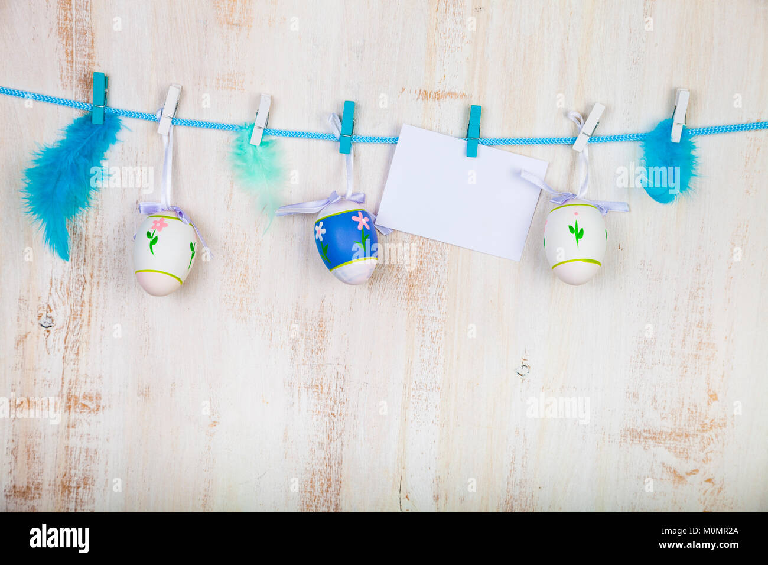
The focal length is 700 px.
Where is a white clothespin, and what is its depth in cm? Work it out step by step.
Position in the image: (680, 113)
Opposite edges: (675, 142), (683, 88)
Size in pixels = sqrt((683 - 675)**2 + (142 - 88)**2) = 55 px
Real size ~ 3.7 cm
Depth = focal length * real size / size in pixels = 700 * 3.7 / 55 = 47.1 cm
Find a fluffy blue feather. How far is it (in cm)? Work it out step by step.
Position in the image: (66, 178)
Opposite edges: (43, 237), (107, 114)
Size in pixels = sqrt((107 - 43)**2 + (237 - 114)**2) = 139 px
Real size ~ 9.4 cm
Depth = focal length * real size / size in pixels = 700 * 9.4 / 139 = 47.3 cm
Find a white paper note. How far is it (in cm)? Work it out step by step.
Position in the image: (459, 193)
Opposite edges: (389, 174), (533, 213)
Size in pixels = sqrt((533 - 389)**2 + (213 - 174)**2) = 149 px
Real size ~ 10.3 cm
Depth = focal length * real size / size in pixels = 700 * 10.3 / 149 = 48.4 cm
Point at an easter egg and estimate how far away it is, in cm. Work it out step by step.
Position in the image: (575, 240)
Opposite edges: (575, 200), (575, 283)
Size in pixels = 283 - 200 = 83 px
Real size ~ 5.4 cm
Depth = focal length * real size / size in pixels = 700 * 5.4 / 83 = 45.5 cm
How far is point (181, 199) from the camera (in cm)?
48.4
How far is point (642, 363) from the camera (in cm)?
49.6
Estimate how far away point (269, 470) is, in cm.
49.7
